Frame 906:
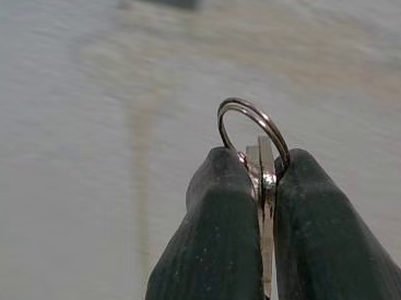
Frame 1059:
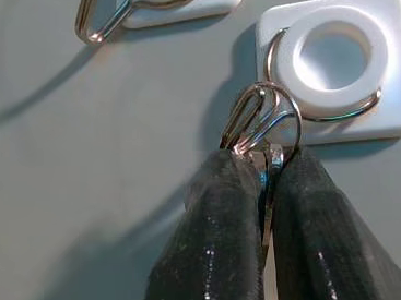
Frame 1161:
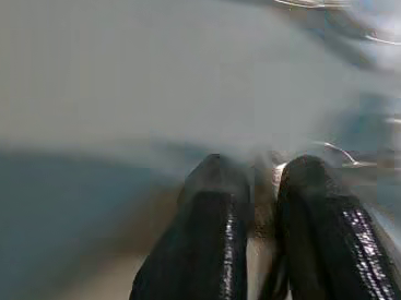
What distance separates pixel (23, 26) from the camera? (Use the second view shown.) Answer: 0.150 m
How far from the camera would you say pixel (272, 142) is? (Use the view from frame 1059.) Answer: 0.121 m
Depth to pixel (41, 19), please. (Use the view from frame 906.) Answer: 0.195 m
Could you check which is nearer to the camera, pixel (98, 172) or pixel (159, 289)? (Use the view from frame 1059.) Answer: pixel (159, 289)
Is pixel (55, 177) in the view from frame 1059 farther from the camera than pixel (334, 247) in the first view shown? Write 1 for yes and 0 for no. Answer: 1
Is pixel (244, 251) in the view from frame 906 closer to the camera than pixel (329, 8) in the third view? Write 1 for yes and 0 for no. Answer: 1
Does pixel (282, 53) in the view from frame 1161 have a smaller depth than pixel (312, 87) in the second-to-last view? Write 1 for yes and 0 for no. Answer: 0
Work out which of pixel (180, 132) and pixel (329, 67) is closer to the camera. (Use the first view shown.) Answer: pixel (329, 67)
